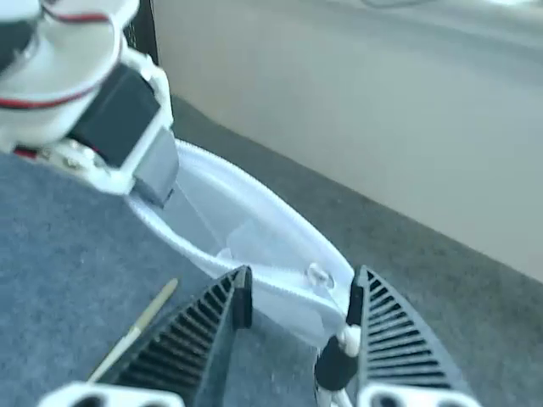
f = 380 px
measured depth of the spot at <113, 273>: 15.2 inches
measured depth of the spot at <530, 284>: 16.6 inches
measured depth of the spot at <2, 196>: 18.3 inches
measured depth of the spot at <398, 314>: 4.0 inches
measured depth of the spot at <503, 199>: 16.6 inches
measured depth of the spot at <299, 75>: 19.2 inches
